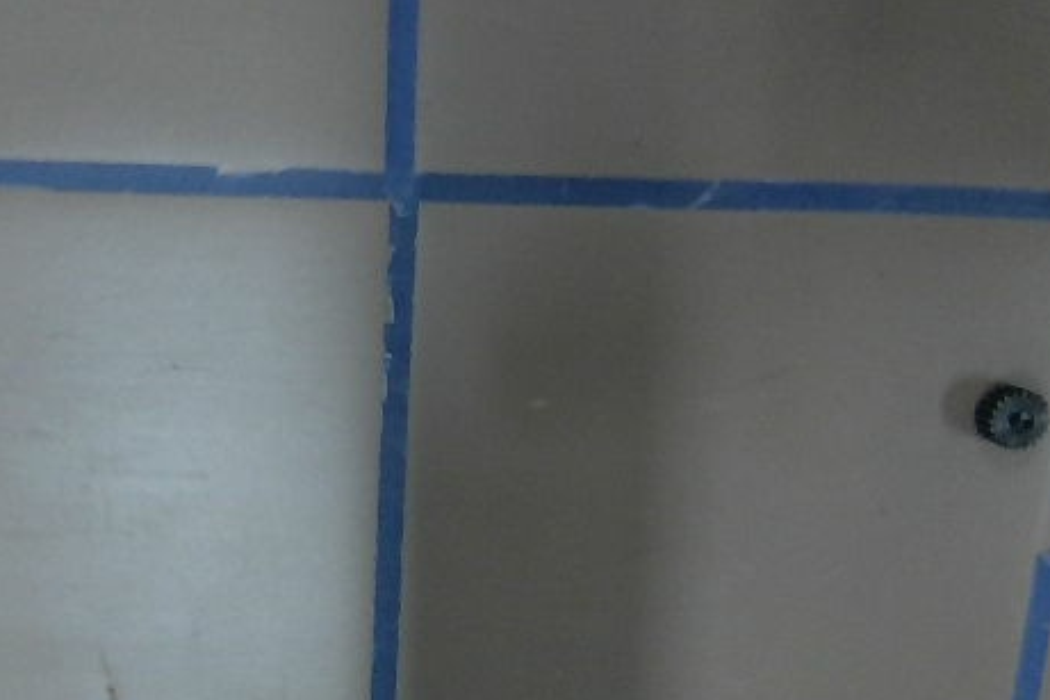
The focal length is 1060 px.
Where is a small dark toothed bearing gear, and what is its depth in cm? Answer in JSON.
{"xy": [1012, 416], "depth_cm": 37.2}
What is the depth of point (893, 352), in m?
0.372
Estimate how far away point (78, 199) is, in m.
0.366
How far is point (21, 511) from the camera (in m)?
0.391
